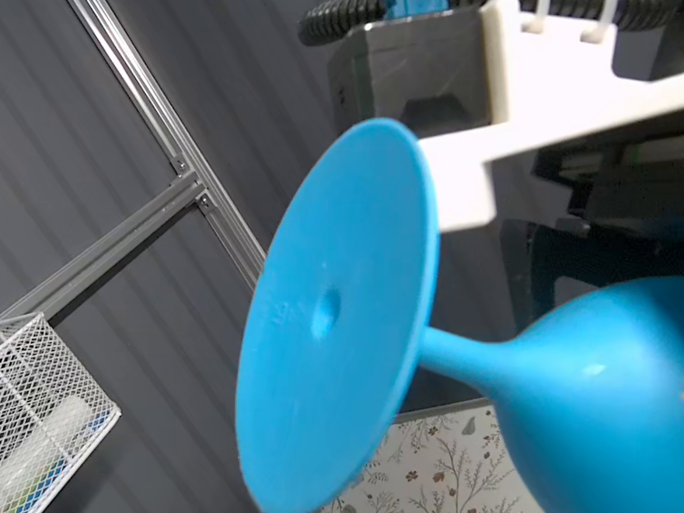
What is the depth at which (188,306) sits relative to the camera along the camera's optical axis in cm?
70.0

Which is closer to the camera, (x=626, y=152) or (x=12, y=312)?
(x=626, y=152)

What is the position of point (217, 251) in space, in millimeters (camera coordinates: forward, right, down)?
(784, -195, -7)

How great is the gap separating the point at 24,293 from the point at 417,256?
1.797 feet

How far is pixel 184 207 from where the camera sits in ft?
2.451

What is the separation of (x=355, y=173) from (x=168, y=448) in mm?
588

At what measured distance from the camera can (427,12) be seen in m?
0.120

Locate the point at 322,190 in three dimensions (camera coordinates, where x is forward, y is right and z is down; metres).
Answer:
(0.120, -0.005, -0.014)

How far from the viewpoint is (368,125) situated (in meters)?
0.106

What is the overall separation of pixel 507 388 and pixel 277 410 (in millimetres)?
54

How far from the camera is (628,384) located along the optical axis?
12.5 centimetres

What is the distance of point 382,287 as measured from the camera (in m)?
0.093

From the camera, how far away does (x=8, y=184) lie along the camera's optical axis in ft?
1.735

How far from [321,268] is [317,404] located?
0.095 ft

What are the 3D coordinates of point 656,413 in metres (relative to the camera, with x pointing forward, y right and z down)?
(0.123, 0.067, 0.032)

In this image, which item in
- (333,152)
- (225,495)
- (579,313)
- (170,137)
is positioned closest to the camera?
(333,152)

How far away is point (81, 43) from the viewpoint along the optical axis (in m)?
0.681

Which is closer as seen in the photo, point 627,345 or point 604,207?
point 627,345

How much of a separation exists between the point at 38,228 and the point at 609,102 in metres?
0.579

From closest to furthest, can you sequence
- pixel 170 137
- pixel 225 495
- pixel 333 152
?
pixel 333 152 → pixel 225 495 → pixel 170 137

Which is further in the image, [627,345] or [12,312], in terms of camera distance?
[12,312]

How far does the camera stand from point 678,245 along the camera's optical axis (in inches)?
6.28

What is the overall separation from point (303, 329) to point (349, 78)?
2.17 inches
